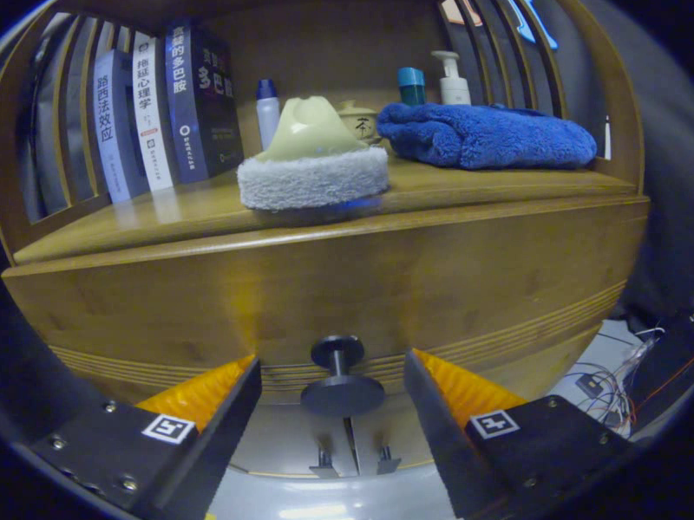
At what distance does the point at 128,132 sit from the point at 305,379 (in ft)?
1.19

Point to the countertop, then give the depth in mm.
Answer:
(155, 218), 132 mm

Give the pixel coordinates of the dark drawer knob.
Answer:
(338, 372)

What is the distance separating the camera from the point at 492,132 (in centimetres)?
14.9

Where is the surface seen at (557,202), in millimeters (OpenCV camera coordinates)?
(122, -37, 127)

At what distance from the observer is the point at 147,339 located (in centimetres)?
13.1

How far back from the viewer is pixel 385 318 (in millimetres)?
138

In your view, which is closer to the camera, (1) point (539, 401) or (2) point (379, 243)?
(1) point (539, 401)

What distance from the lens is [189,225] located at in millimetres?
118

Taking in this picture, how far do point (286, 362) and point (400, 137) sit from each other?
225 mm

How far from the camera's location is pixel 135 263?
10.9 cm

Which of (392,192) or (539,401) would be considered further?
(392,192)

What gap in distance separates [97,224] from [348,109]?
0.32 m

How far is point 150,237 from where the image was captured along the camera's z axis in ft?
0.39

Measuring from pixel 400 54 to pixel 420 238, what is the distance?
470 millimetres

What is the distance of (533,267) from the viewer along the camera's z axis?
13.7cm

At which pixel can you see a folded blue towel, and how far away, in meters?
[486,137], 0.150 meters

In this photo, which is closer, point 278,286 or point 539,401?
point 539,401

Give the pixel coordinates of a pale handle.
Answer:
[310,132]

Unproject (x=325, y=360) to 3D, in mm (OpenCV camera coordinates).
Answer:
(-11, 61, 140)

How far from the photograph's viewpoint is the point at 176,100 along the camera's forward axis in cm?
23.1
